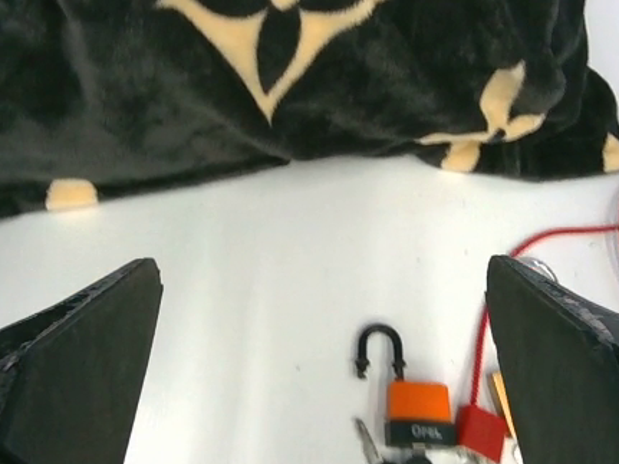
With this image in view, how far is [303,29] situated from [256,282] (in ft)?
0.599

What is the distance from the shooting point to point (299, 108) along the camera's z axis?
1.173 feet

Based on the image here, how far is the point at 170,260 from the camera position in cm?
40.5

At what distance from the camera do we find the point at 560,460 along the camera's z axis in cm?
10.3

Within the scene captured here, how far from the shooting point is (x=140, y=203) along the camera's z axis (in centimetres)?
41.7

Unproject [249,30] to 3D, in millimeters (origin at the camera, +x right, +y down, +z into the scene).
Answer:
(-33, -111, 305)

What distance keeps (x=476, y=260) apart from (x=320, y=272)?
0.130 metres

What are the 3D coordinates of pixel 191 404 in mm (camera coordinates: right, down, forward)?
(-76, 111, 372)

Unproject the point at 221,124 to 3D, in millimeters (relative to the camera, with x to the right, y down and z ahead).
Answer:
(-54, -66, 344)

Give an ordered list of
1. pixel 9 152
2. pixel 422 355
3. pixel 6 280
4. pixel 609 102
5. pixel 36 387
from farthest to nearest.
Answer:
pixel 609 102, pixel 422 355, pixel 6 280, pixel 9 152, pixel 36 387

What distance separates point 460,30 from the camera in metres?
0.353

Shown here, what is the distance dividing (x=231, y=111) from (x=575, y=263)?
0.320 m

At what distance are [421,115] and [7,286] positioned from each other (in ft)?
0.991

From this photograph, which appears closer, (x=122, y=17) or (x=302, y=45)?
(x=122, y=17)

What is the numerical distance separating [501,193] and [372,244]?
0.134 metres

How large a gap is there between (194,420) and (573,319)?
31.4cm

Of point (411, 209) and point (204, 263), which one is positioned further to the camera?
point (411, 209)

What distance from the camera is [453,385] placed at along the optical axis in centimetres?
40.9

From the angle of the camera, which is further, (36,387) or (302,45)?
(302,45)

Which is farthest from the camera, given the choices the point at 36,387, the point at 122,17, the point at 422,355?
the point at 422,355

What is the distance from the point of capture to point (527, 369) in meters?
0.118

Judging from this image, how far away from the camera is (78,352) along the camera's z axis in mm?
103

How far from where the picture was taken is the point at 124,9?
264 mm
